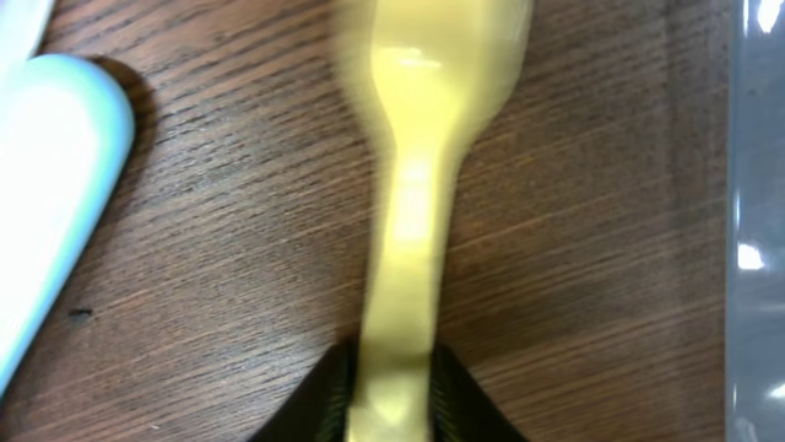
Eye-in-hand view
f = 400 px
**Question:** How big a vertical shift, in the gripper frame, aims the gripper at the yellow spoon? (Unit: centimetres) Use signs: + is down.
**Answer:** -6.8

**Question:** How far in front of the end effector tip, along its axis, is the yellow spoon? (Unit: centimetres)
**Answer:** 1.0

